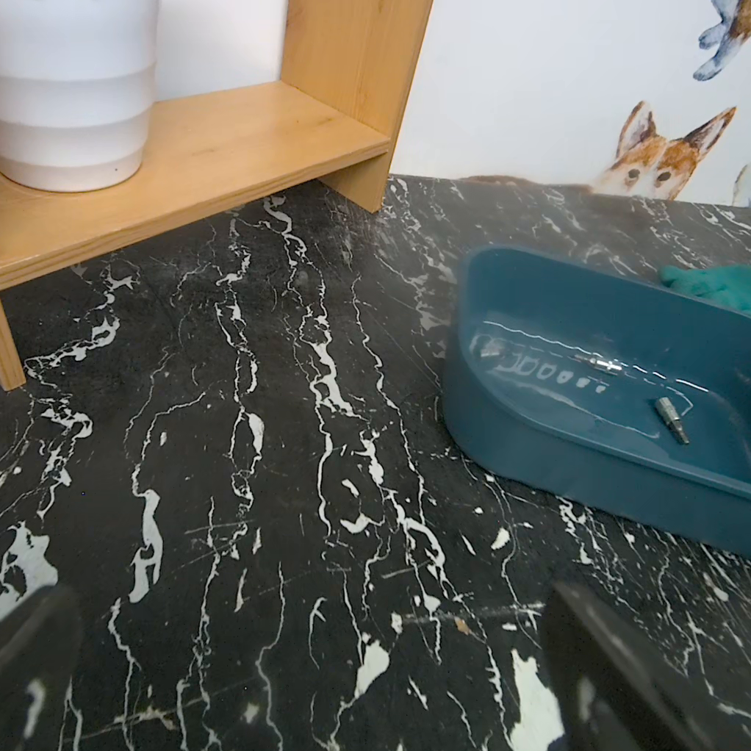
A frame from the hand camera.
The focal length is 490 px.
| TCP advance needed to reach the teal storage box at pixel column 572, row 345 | 27.8 centimeters |
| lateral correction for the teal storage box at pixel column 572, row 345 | right |
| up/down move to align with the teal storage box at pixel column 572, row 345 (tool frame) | down 9.5 centimeters |
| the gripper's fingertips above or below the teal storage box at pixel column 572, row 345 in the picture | below |
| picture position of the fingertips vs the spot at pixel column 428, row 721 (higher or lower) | higher |
